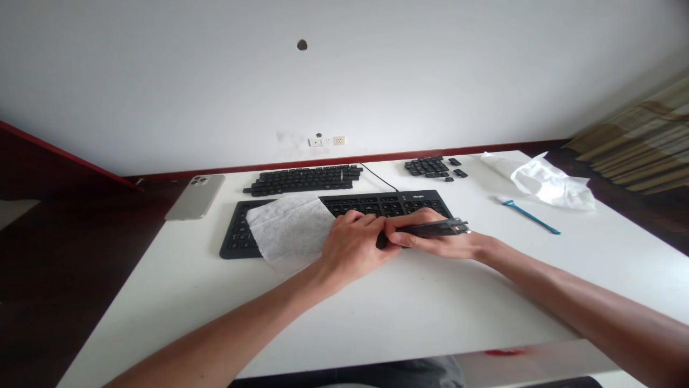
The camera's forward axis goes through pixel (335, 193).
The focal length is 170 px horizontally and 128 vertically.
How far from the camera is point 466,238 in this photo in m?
0.217

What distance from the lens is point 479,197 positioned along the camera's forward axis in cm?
35.8

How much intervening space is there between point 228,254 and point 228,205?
143 millimetres

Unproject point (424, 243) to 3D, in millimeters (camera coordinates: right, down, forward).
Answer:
(111, 82, 207)

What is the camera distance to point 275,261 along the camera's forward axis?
276mm

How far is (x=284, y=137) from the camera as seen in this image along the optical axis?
117.6cm

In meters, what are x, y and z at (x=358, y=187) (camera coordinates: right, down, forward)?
(0.052, -0.017, 0.383)

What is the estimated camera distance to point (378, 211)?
331mm

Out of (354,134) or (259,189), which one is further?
(354,134)

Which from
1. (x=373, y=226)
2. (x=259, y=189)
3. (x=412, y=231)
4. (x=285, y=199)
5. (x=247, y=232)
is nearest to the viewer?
(x=412, y=231)

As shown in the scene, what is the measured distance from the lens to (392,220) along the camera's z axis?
0.825ft

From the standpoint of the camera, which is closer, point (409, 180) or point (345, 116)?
point (409, 180)

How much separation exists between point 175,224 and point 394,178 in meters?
0.492

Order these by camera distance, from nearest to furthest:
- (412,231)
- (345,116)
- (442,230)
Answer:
(442,230), (412,231), (345,116)

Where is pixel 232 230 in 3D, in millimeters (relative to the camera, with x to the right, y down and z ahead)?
(-196, 94, 318)

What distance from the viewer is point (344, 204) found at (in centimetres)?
34.4

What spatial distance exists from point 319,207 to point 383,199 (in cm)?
13.4

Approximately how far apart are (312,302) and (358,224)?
14.0cm

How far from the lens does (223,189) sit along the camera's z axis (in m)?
0.402

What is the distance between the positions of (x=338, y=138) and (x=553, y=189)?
1.084 meters

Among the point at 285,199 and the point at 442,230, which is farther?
the point at 285,199

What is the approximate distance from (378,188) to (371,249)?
19.5 centimetres

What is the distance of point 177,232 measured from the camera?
12.85 inches
